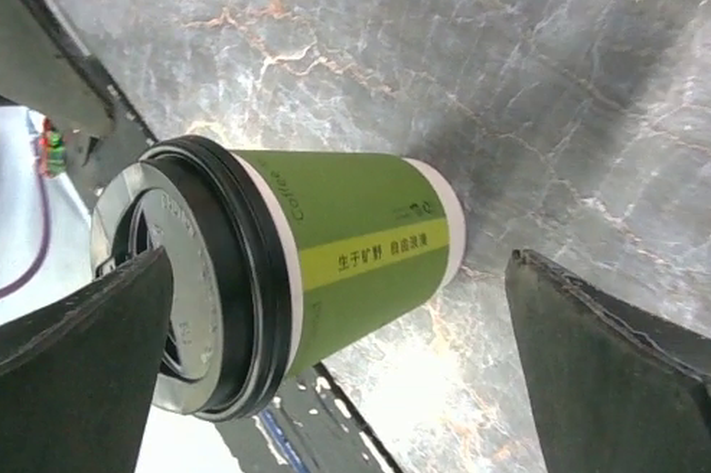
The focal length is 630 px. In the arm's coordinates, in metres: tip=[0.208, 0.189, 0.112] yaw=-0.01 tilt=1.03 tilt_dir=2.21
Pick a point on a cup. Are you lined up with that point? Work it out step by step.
Cup: at (356, 241)
Spot straight below the gripper: (547, 211)
Gap right in the picture ≈ -0.029 m
Gap up in the picture ≈ -0.005 m
Picture right, in the arm's axes = (cos(yaw), sin(yaw)) = (cos(-0.01), sin(-0.01)) = (1.000, -0.010)
Picture up, in the arm's axes = (-sin(yaw), cos(yaw)) = (0.010, 1.000)
Move = gap right × picture right + gap up × picture up = -0.029 × (1.000, -0.010) + (-0.005) × (0.010, 1.000) = (-0.029, -0.005) m
Target = tip + move = (0.208, 0.189) + (-0.029, -0.005) = (0.179, 0.184) m
Distance to move = √((-0.029)² + (-0.005)²) = 0.029 m
Lined up (within 0.02 m)? 0.029 ≥ 0.02, so no
